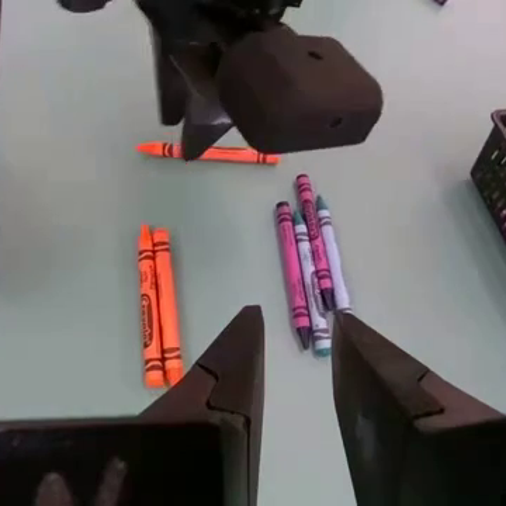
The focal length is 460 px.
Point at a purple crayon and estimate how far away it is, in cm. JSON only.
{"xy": [298, 308], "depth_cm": 24.8}
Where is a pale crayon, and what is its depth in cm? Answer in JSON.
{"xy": [307, 266], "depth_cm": 26.2}
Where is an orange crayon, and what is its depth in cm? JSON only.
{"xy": [160, 236], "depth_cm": 25.2}
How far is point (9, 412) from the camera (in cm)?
19.9
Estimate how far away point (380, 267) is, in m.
0.28
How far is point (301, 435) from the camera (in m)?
0.22
